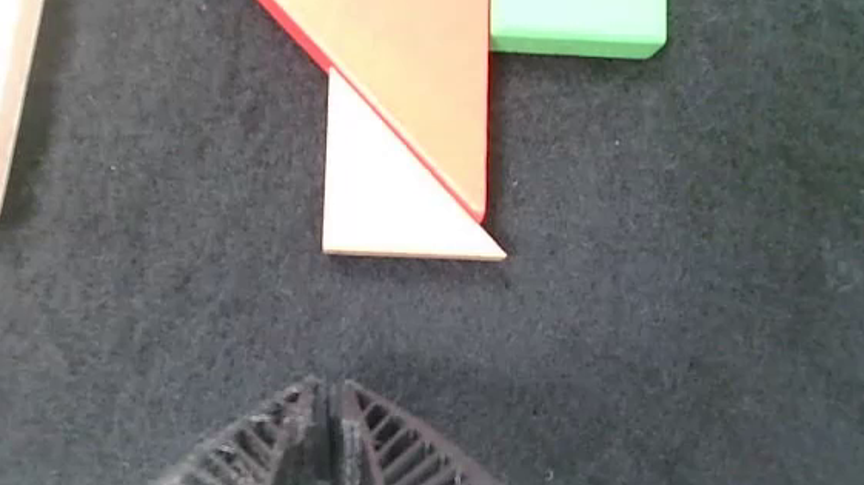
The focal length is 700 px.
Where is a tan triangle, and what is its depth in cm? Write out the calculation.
Pixel: (387, 208)
Endpoints: (324, 250), (419, 162)
Apparent span = sqrt((419 - 324)^2 + (250 - 162)^2) = 129 px
Real span ≈ 2.5 cm
Depth = focal length * real span / apparent span = 700 * 2.5 / 129 = 13.6 cm
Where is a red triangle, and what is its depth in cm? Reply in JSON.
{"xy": [393, 17], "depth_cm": 13.4}
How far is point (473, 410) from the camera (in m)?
0.137
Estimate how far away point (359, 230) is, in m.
0.132
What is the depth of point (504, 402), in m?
0.137
